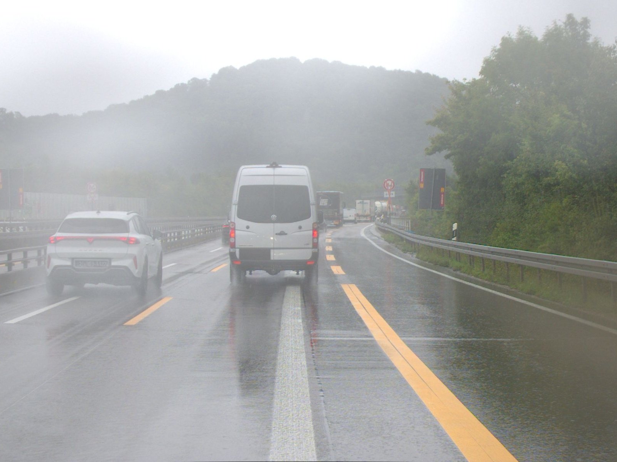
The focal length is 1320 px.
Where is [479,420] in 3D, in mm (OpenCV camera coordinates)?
(1288, 1423, 9994)

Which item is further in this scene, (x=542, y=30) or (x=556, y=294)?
(x=542, y=30)

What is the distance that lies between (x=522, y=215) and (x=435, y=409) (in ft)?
143

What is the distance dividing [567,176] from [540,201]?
12.8 feet

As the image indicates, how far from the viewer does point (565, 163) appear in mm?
44881

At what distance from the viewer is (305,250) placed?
28113 mm

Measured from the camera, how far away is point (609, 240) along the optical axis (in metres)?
37.4

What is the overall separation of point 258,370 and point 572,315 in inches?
359

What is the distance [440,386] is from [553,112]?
35.3 meters

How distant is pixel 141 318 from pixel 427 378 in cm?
1149

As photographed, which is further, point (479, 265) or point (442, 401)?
point (479, 265)

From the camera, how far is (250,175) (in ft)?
92.5

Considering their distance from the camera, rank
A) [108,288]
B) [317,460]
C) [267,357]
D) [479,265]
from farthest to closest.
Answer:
[479,265]
[267,357]
[108,288]
[317,460]

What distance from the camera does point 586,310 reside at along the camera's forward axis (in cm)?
2229

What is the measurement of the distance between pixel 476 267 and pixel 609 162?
505 cm

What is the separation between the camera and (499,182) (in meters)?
62.8

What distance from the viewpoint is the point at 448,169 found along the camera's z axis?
2511 inches

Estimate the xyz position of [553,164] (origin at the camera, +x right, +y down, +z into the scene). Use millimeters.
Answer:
(8613, -2337, 46518)

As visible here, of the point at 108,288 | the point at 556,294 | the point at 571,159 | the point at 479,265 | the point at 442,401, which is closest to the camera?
the point at 442,401

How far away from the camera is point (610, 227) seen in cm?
3611

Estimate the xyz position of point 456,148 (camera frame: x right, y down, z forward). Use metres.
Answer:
(7.08, -3.92, 63.31)

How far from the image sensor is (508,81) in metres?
58.7

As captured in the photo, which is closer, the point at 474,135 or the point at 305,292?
the point at 305,292
